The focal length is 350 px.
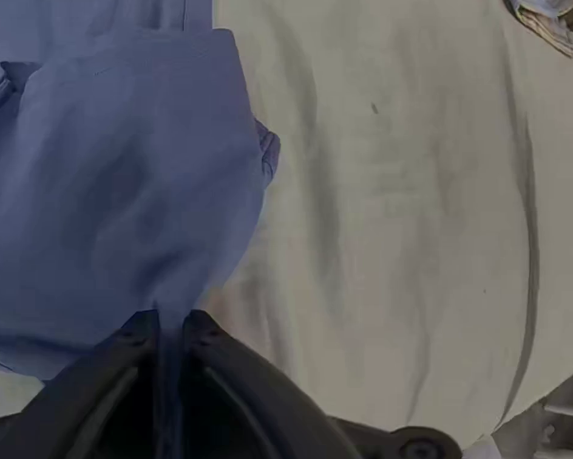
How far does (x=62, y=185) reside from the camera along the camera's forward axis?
0.462 ft

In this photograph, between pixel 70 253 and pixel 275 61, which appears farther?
pixel 275 61

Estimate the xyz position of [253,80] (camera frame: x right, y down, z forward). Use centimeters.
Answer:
(-1.5, -7.9, 17.5)

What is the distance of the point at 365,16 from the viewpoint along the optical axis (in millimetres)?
203

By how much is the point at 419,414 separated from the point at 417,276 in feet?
0.205

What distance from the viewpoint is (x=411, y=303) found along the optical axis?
0.502 ft

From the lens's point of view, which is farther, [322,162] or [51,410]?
[322,162]

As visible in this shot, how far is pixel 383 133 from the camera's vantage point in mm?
176

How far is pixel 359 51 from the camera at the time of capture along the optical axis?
192 millimetres

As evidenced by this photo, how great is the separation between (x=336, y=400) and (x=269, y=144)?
0.119 metres

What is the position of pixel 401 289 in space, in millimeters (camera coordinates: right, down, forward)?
(53, 27, 154)

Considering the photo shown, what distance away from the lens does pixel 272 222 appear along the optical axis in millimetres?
154

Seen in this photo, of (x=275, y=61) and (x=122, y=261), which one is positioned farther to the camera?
(x=275, y=61)

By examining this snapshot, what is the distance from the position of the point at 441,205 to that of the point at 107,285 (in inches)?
6.45

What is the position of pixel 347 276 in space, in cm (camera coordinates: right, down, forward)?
(2.7, 2.0, 15.2)

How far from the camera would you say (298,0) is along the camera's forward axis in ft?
0.657

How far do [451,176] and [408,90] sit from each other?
5.5cm

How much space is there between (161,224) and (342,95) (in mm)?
117

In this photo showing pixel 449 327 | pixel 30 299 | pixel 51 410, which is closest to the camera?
pixel 51 410

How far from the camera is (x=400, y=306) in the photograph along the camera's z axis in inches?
5.98

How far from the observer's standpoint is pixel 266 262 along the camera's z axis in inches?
5.83

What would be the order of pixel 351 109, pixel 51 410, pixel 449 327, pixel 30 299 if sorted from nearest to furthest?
pixel 51 410, pixel 30 299, pixel 449 327, pixel 351 109
